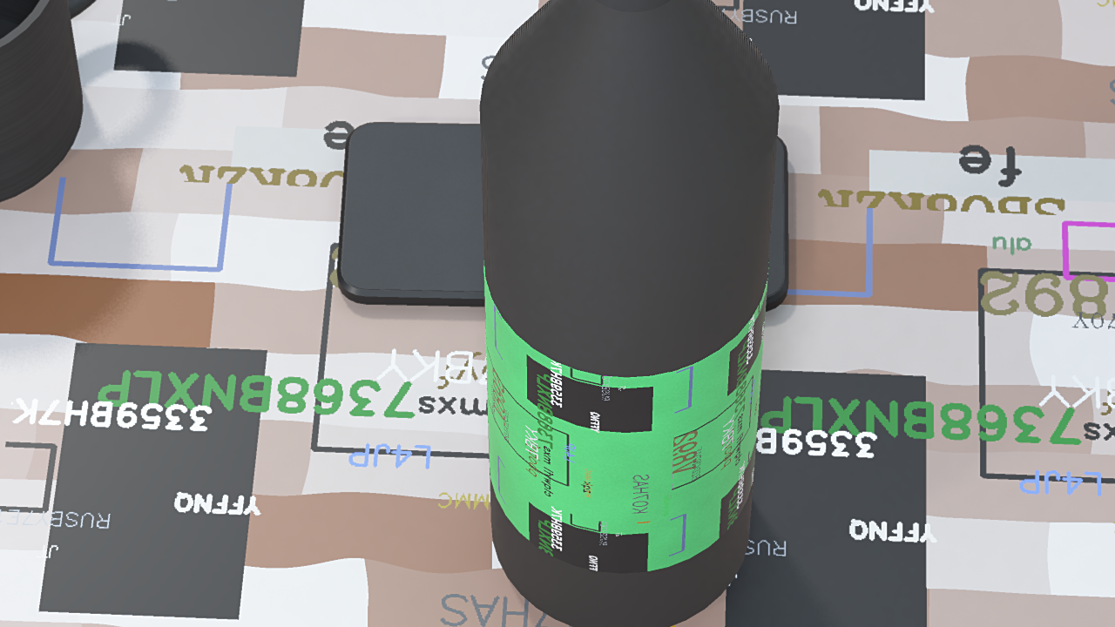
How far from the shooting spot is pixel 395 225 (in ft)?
4.804

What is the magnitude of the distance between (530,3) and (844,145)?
132 millimetres

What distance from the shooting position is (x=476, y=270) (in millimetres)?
1453

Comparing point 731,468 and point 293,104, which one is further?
point 293,104

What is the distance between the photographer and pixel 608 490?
130.5 centimetres

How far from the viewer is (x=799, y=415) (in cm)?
142.8

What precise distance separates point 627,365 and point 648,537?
10.1 centimetres

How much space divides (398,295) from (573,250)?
0.834ft

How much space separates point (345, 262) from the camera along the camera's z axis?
1455mm

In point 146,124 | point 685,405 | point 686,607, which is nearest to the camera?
point 685,405

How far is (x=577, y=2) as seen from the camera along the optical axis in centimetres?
116.7

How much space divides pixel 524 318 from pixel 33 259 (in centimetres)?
28.1

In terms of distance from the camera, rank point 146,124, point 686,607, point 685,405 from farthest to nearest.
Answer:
point 146,124 > point 686,607 > point 685,405

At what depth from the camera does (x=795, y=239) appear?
4.826 ft

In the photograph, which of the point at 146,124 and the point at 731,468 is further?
the point at 146,124

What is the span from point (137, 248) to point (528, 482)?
0.708 ft

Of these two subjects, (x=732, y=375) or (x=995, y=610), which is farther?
(x=995, y=610)

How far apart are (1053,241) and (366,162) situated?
247 millimetres

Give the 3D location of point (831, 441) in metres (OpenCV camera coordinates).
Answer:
(0.094, 0.044, 1.422)

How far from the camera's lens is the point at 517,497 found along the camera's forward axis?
1338 mm

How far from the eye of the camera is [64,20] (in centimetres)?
145.2

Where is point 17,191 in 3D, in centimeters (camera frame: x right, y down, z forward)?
(-19.3, -4.4, 148.0)

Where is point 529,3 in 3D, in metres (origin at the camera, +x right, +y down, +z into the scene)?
(-0.010, -0.115, 1.532)
